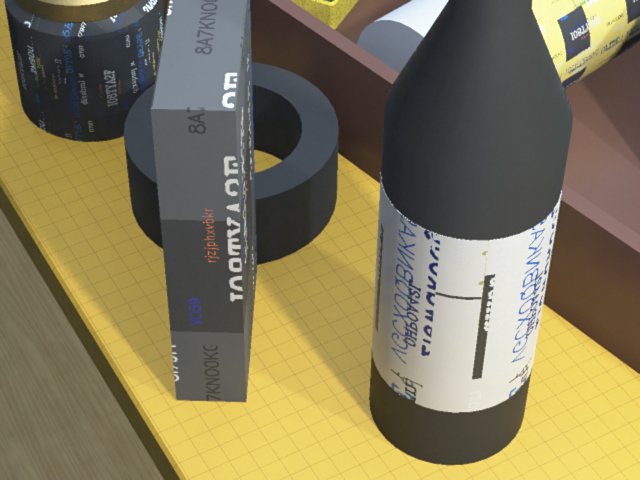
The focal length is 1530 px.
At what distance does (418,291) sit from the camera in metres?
0.65

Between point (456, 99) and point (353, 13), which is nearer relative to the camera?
point (456, 99)

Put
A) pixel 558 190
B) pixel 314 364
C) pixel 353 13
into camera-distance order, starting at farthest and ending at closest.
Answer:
pixel 353 13
pixel 314 364
pixel 558 190

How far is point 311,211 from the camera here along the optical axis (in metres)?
0.81

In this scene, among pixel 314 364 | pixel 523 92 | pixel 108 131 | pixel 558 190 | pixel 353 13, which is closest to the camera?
pixel 523 92

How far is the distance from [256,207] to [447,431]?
160 millimetres

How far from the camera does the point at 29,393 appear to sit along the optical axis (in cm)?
174.6

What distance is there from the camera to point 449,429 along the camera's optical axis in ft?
2.30

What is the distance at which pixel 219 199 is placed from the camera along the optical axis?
0.65m

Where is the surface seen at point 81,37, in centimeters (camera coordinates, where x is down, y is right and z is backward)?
(-10.9, -12.8, -82.1)

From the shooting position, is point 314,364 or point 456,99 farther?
point 314,364

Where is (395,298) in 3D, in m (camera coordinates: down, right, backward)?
(0.025, 0.033, -0.662)

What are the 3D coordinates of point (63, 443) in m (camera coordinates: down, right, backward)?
(0.226, -0.285, -1.696)

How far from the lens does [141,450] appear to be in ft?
5.55

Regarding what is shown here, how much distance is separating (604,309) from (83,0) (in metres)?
0.32

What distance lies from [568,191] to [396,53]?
14.1cm

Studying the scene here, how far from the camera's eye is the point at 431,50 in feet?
1.93

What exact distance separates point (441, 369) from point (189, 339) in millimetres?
122

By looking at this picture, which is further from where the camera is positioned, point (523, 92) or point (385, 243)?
point (385, 243)

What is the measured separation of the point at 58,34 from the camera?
32.33 inches

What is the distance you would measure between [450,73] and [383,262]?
11.1 centimetres

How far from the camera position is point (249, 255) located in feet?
2.42

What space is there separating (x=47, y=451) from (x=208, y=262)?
1065 millimetres
